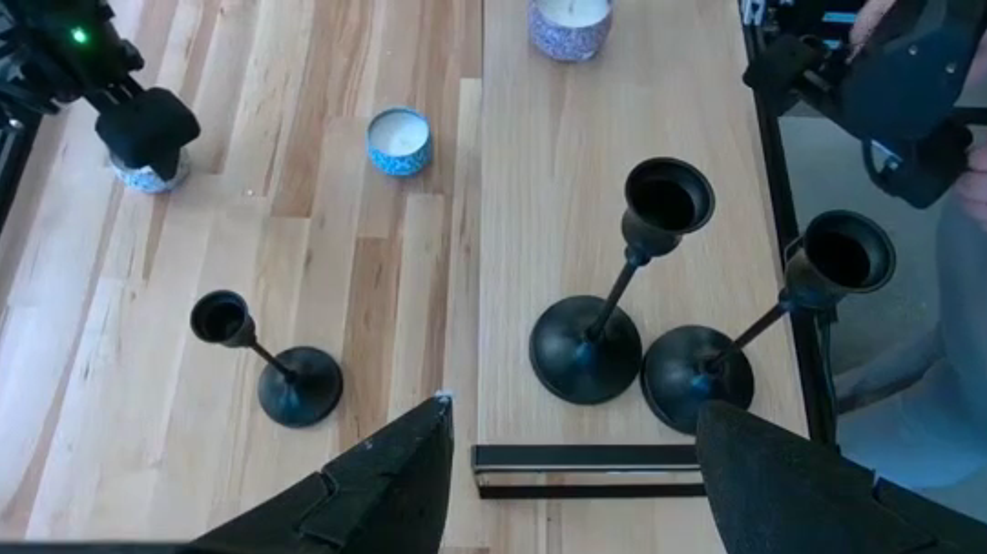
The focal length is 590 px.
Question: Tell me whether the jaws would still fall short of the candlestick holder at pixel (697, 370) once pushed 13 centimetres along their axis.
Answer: yes

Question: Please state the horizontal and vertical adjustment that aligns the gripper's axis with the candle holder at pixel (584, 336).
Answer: The sideways and vertical offset from the gripper's axis to the candle holder at pixel (584, 336) is 2.6 centimetres to the right and 6.5 centimetres down.

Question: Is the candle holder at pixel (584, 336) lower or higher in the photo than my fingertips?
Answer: In the photo, the candle holder at pixel (584, 336) appears higher than the fingertips.

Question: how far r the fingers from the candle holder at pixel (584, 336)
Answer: Measured from the fingertips, the candle holder at pixel (584, 336) is 24.1 centimetres away.

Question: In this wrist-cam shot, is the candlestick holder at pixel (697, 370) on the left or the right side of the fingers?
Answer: The lateral correction needed for the candlestick holder at pixel (697, 370) is to the right.

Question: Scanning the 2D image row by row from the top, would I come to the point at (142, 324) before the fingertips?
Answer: Yes.

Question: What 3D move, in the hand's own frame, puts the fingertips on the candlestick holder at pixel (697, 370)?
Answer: In the end effector's own frame, reaching the candlestick holder at pixel (697, 370) takes a move of 9.2 centimetres to the right, 8.3 centimetres down and 22.1 centimetres forward.

